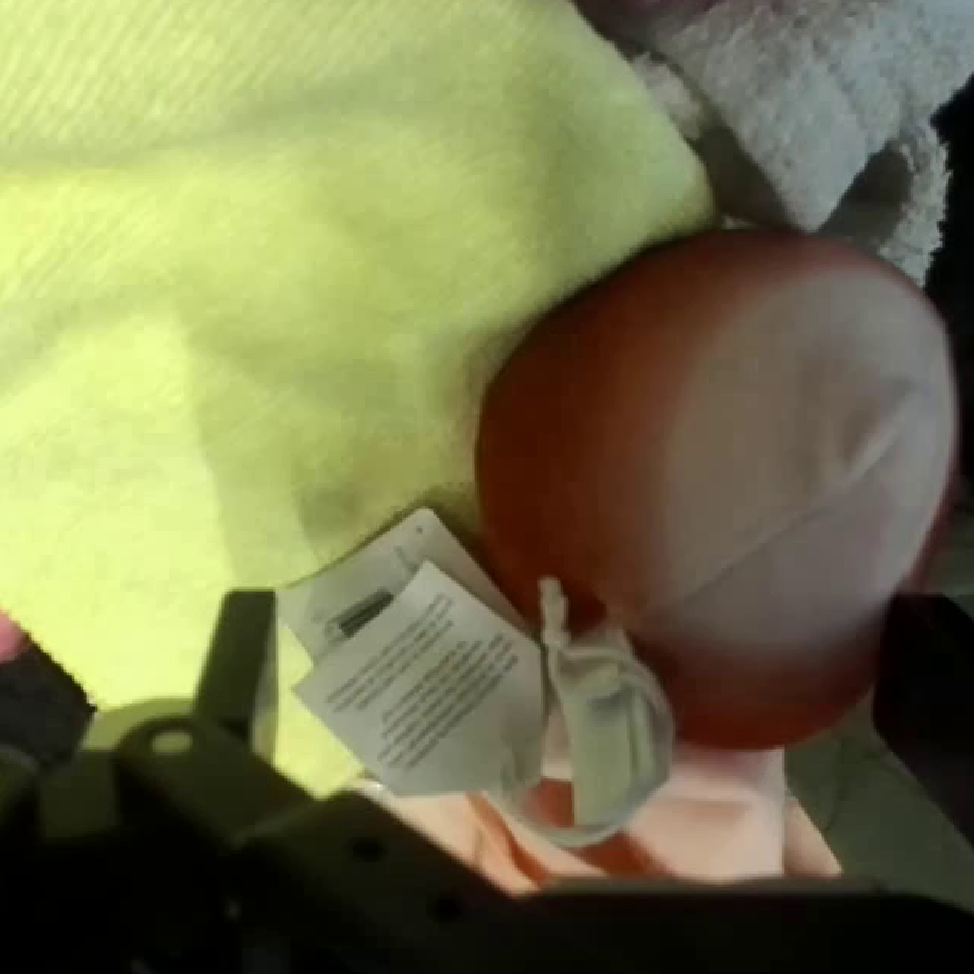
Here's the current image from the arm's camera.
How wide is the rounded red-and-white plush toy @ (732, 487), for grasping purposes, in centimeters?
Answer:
~5.9 cm
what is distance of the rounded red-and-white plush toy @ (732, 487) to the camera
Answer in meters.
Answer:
~0.143 m
